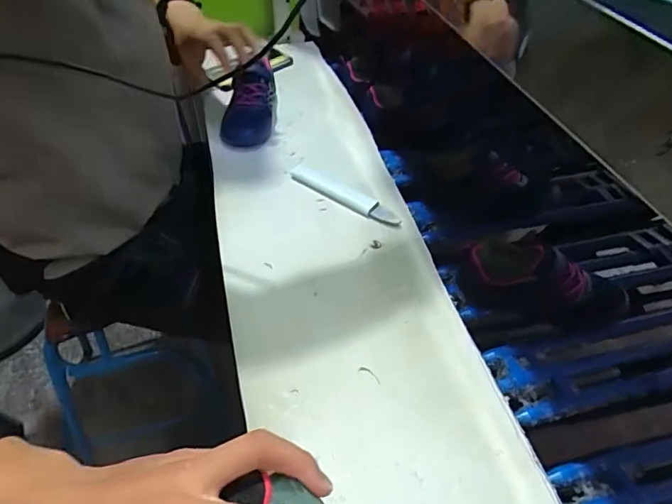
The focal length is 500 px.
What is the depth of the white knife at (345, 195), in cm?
67.1
